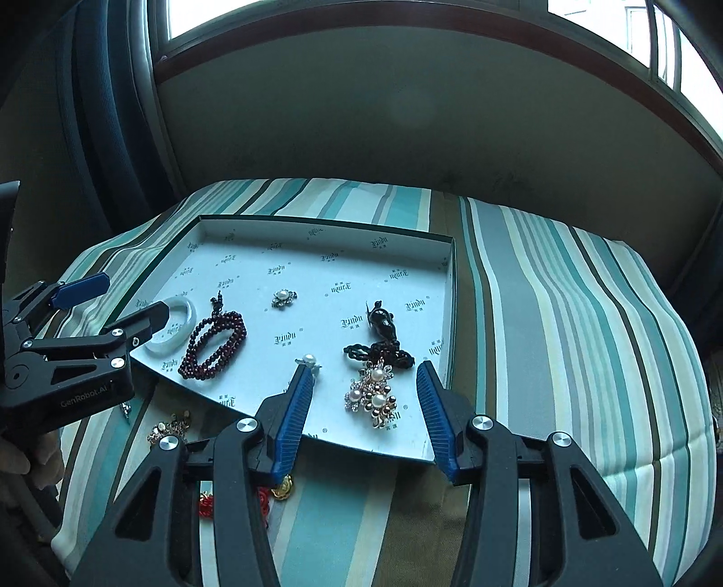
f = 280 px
Q: Can you tell if the spot at pixel <560, 205> is closer to the camera than the spot at pixel <577, 284>?
(a) Yes
(b) No
A: (b)
Q: Next, the distance between the spot at pixel <166, 126> and the spot at pixel <520, 139>.
(a) 1.618m
(b) 0.692m
(c) 0.453m
(d) 1.058m
A: (d)
Q: In terms of distance from the camera, does the spot at pixel <287, 401> exceed the spot at pixel <205, 337>?
(a) Yes
(b) No
A: (b)
Q: Checking: how far is the spot at pixel <166, 126> from my camera right now?
(a) 0.596m
(b) 1.400m
(c) 0.913m
A: (a)
